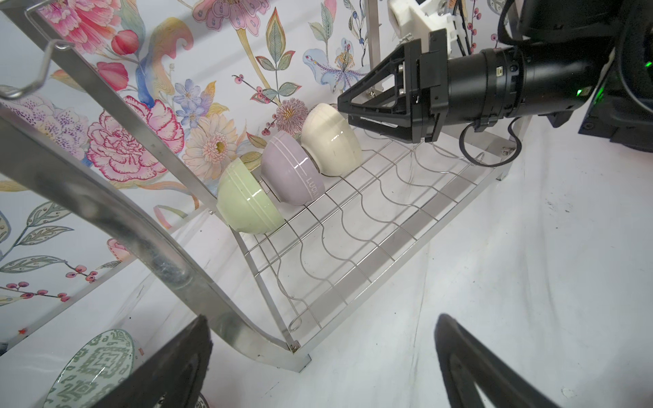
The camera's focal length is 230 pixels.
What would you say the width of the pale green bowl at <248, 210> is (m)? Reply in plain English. Side to side, the width of the pale green bowl at <248, 210> is about 0.093 m.
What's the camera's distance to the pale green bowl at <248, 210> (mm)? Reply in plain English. The depth of the pale green bowl at <248, 210> is 301 mm.
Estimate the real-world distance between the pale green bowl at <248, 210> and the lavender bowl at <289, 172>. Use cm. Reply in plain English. From the pale green bowl at <248, 210> to the lavender bowl at <289, 172> it is 7.2 cm.
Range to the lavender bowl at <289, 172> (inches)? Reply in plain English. The lavender bowl at <289, 172> sits 12.4 in from the camera.
